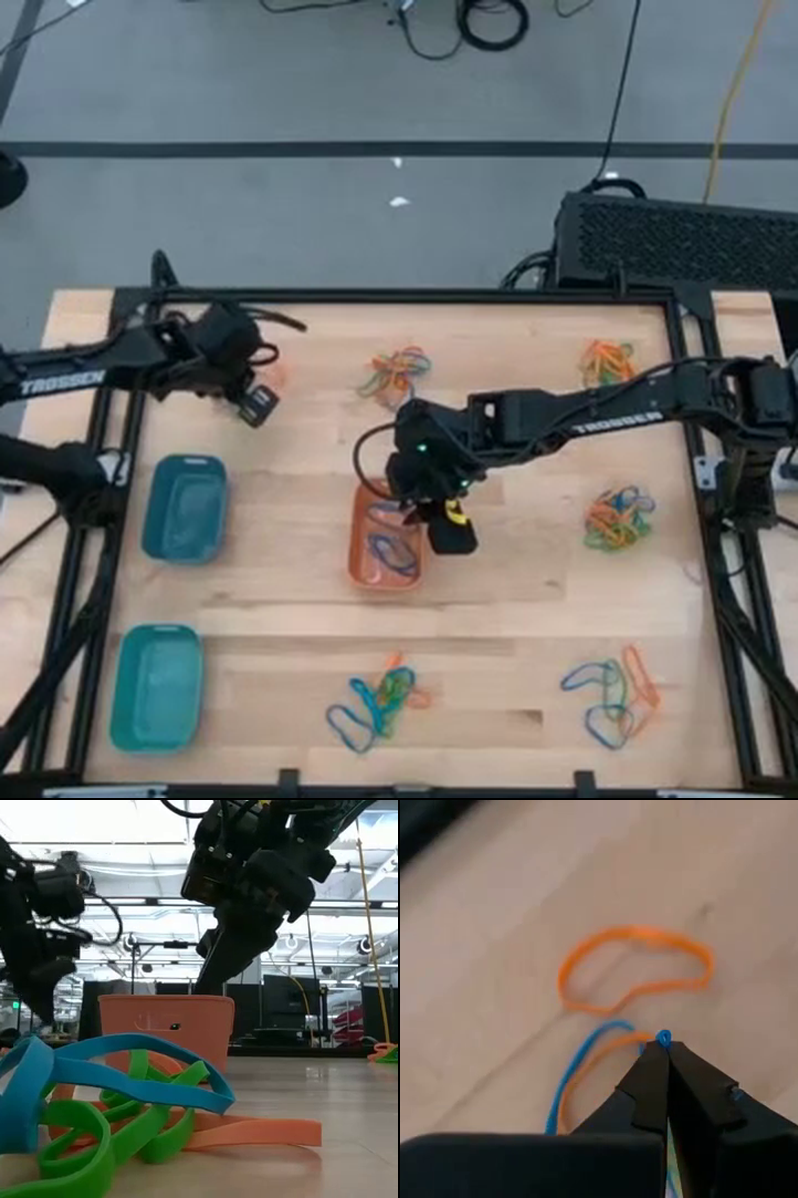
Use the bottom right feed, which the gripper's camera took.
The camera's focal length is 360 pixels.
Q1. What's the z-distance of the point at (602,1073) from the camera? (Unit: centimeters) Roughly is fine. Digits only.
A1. 16

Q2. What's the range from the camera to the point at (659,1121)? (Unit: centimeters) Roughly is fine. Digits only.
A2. 6

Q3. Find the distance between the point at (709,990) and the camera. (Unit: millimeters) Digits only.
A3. 159

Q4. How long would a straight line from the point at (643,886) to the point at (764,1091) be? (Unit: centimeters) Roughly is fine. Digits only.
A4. 11

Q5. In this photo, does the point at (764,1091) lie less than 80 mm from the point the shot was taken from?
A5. no

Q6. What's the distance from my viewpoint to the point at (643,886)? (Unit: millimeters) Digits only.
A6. 171

